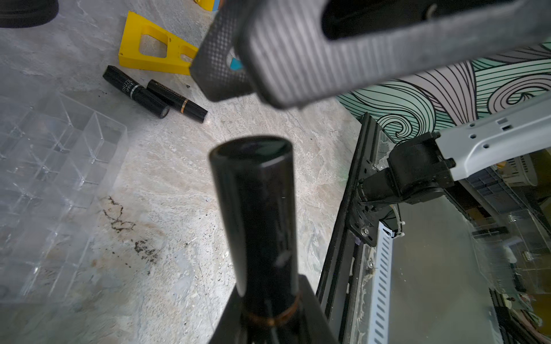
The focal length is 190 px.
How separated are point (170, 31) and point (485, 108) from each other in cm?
74.1

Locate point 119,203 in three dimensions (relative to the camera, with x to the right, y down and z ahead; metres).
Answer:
(-0.155, 0.027, 0.196)

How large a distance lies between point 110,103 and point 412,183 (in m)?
0.439

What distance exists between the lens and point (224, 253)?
227mm

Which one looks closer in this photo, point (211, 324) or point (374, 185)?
point (211, 324)

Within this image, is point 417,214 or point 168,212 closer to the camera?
point 168,212

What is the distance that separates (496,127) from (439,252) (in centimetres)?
34.1

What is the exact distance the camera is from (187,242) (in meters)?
0.213

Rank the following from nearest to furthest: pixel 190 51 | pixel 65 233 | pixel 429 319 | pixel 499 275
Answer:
1. pixel 65 233
2. pixel 190 51
3. pixel 429 319
4. pixel 499 275

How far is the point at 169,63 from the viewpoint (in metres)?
0.283

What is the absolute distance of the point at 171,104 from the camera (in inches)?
10.31

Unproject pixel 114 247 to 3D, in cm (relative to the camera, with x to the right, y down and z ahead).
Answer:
(-14.8, 6.3, 18.1)

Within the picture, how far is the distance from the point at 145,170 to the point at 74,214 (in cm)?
6.9

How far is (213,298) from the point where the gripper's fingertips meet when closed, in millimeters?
143

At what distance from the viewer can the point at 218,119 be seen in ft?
0.995

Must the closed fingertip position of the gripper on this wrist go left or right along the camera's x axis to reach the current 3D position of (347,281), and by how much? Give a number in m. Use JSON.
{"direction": "right", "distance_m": 0.116}

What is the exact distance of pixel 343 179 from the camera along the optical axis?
403 millimetres

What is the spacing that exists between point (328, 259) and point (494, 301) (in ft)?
1.863

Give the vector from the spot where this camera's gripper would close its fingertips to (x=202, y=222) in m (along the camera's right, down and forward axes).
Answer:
(-0.083, 0.002, 0.134)

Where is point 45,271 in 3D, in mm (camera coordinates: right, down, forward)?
(-181, 72, 154)

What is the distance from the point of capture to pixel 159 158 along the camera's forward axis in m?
0.235

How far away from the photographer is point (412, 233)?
1.458 feet

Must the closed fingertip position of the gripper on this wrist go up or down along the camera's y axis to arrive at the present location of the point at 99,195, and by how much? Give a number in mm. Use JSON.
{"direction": "up", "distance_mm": 31}

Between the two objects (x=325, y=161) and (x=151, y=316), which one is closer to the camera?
(x=151, y=316)

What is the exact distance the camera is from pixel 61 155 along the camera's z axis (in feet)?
0.618

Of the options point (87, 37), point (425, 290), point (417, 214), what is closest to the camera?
point (87, 37)

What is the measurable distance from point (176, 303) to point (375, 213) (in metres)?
0.365
